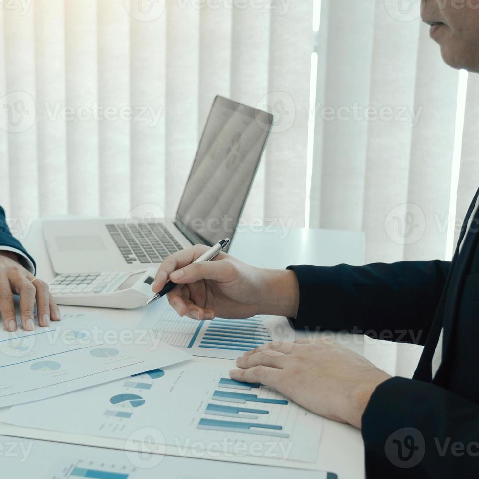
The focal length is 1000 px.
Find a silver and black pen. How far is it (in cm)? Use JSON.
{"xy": [200, 259], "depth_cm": 110.6}
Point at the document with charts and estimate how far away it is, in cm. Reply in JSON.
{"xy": [184, 414], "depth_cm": 89.9}
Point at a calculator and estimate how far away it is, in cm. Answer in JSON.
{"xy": [104, 289], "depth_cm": 119.0}
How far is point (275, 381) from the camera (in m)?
0.934
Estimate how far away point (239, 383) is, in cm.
96.0
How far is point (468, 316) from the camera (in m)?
0.916
